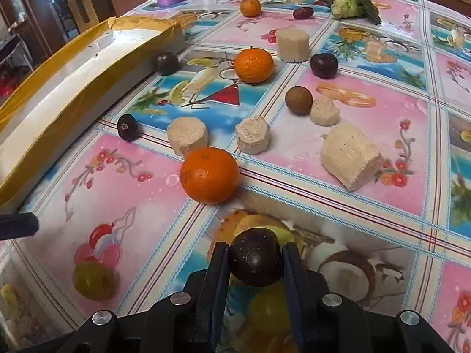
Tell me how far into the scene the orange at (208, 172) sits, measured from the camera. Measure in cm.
Roughly 14.0 cm from the viewpoint.
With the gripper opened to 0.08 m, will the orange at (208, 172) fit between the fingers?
Yes.
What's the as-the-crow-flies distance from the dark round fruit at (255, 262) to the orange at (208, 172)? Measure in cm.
That's roughly 5.7 cm.
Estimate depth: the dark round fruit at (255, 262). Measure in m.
0.108 m, roughly.
